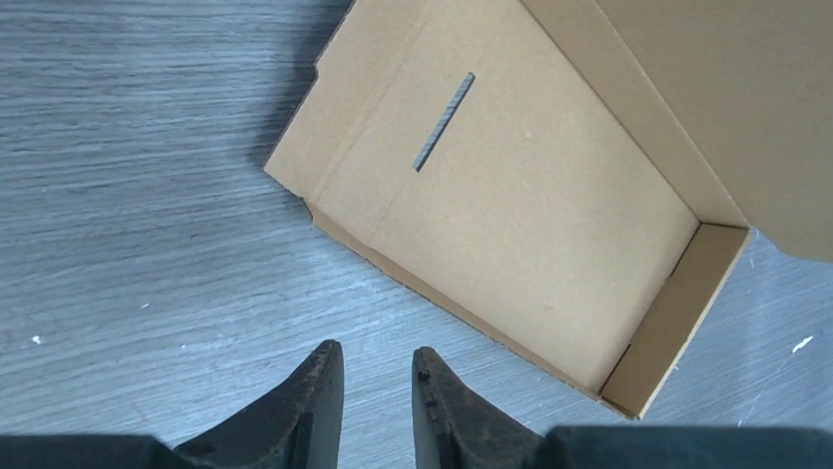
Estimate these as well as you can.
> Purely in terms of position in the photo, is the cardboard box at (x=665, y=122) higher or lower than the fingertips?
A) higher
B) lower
A
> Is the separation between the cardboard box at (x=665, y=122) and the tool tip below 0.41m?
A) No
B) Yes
B
